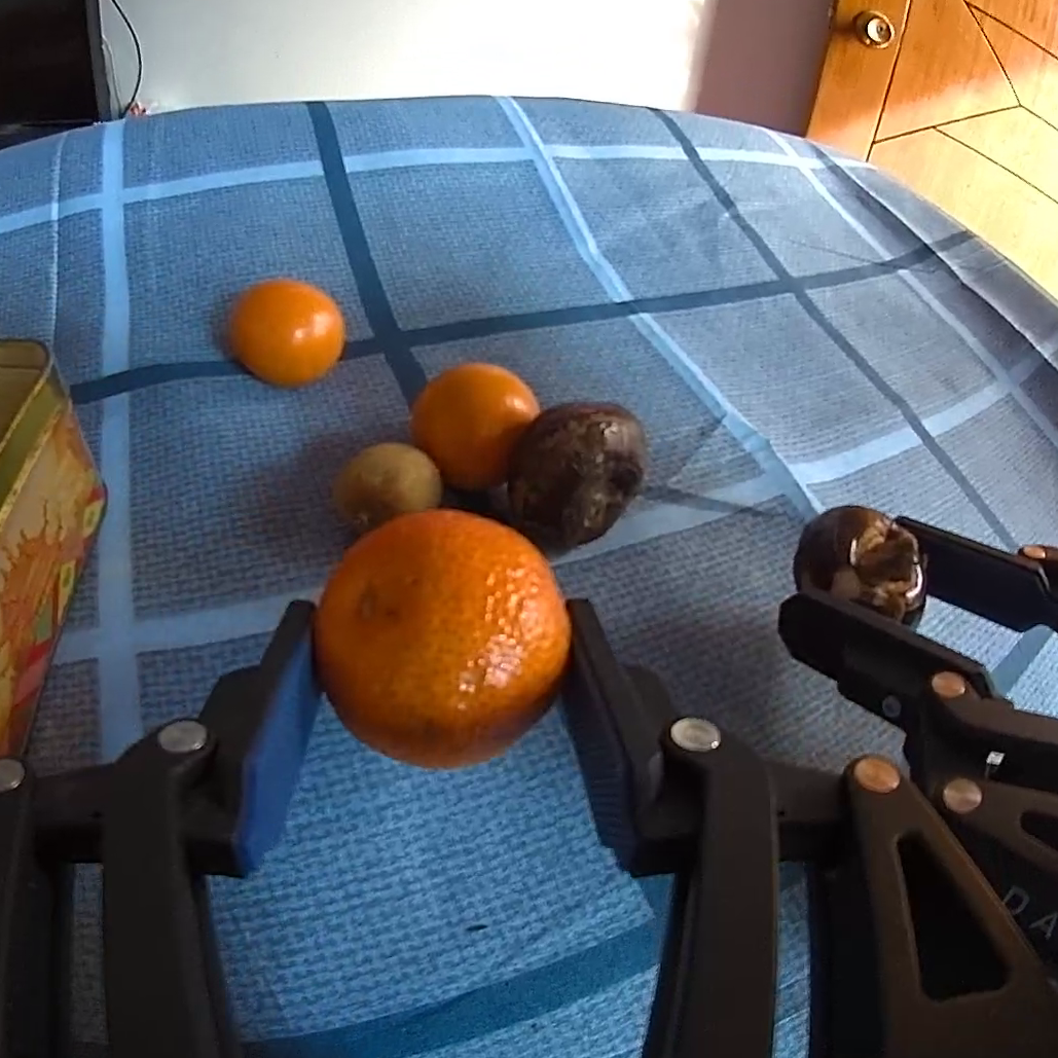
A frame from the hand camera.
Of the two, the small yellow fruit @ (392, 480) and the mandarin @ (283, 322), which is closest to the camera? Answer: The small yellow fruit
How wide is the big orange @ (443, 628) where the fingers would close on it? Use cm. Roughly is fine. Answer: About 4 centimetres
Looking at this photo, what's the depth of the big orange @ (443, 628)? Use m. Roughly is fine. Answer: About 0.09 metres
